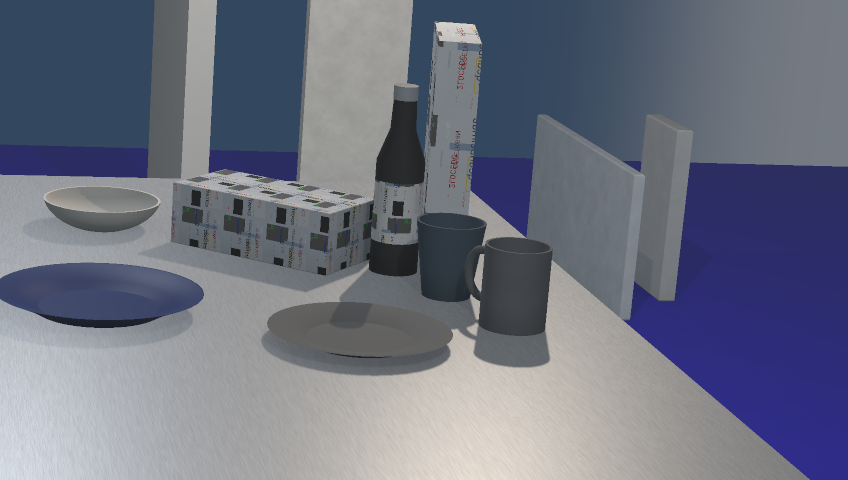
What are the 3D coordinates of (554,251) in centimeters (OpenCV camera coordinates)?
(38.9, 3.4, 552.9)

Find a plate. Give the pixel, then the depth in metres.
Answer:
(99,293), 2.082 metres

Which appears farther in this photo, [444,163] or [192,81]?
[192,81]

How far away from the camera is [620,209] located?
499.7 centimetres

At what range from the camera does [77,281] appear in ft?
6.90

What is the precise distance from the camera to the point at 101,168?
6352 mm

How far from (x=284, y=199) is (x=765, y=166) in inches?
207.20

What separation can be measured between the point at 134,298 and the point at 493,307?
0.40m

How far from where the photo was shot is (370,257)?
228.3 centimetres

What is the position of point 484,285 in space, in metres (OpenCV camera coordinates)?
(0.068, 0.051, 2.071)

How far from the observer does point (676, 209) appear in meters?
5.16

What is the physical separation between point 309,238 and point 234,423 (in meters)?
0.56

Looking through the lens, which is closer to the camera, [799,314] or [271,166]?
[799,314]

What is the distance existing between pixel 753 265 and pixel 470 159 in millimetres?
3468

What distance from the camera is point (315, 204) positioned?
2.27 metres

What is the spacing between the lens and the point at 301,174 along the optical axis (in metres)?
5.42

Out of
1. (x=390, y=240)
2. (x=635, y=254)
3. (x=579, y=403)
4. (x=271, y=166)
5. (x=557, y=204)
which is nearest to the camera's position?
(x=579, y=403)

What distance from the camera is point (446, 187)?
7.858ft
